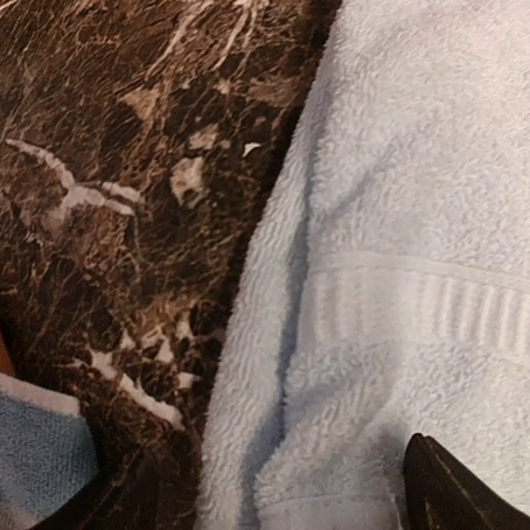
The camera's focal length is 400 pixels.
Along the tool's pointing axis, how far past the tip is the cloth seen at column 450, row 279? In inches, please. Roughly 1.1 in.
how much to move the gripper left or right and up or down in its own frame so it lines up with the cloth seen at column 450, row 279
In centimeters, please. Move 4.6 cm to the right and 3.8 cm up.
